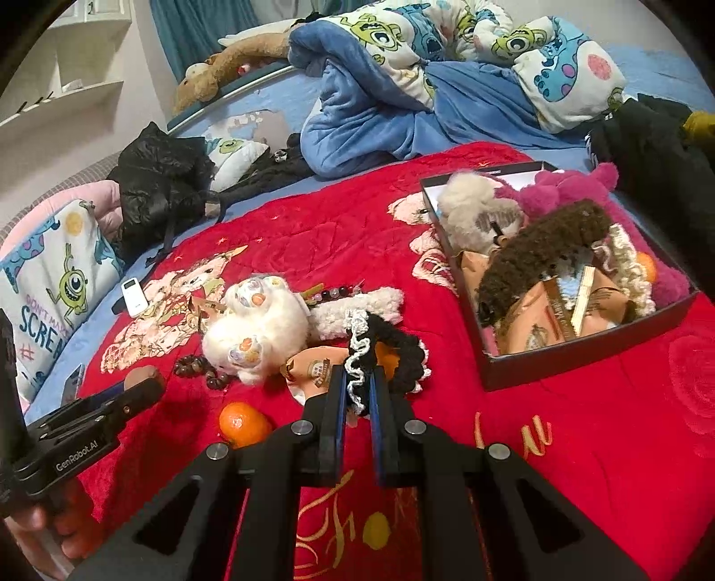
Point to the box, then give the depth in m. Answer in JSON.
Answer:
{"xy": [581, 353], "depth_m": 0.125}

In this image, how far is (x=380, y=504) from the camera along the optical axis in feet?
0.392

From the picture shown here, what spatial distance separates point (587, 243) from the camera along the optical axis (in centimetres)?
13.6

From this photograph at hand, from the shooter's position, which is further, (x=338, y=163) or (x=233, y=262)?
(x=338, y=163)

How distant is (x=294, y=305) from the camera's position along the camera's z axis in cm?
18.6

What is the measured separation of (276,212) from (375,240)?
0.334 meters

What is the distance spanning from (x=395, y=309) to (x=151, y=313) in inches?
17.39

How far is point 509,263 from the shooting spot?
15.7cm

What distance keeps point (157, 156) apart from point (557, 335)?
4.400ft

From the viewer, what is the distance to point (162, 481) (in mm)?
152

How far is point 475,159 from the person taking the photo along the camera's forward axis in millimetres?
483

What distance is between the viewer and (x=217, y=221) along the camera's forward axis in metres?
0.716

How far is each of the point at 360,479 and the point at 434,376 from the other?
0.082 m

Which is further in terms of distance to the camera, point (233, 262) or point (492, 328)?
point (233, 262)

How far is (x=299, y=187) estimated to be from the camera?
78.3 centimetres

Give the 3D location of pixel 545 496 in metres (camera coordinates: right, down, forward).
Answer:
(0.048, 0.049, 0.043)

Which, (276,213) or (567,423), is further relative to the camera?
(276,213)

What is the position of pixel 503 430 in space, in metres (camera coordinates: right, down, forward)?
(0.083, 0.071, 0.127)
